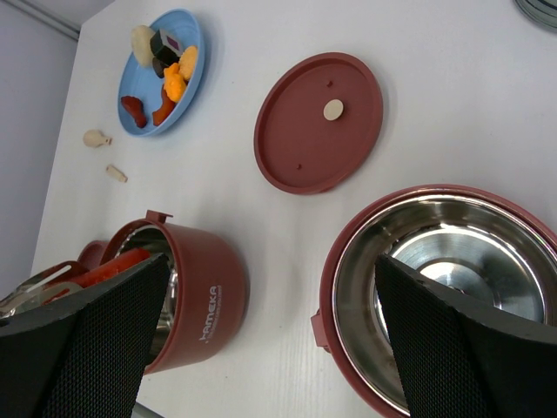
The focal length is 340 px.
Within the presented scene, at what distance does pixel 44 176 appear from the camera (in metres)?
0.79

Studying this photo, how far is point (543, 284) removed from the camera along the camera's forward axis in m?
0.20

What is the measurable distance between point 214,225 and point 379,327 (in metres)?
0.23

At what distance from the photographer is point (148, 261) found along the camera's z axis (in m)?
0.13

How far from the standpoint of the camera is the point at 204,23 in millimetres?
504

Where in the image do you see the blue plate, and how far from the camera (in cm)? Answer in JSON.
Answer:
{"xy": [196, 30], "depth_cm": 48.1}

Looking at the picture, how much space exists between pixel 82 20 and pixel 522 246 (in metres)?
0.98

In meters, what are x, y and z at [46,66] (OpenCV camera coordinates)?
(-0.550, -0.345, 0.800)

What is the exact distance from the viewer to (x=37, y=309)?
0.09 m

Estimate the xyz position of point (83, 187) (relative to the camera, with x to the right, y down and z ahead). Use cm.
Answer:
(-36.3, -4.6, 63.1)

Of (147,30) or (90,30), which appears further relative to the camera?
(90,30)

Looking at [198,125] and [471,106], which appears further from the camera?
[198,125]

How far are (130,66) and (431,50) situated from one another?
1.562 feet

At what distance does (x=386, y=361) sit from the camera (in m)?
0.24

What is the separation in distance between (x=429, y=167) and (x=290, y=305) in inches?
6.93

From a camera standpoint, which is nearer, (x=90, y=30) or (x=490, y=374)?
(x=490, y=374)

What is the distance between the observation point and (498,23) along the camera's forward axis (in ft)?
0.88

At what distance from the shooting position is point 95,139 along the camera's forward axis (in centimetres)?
61.6
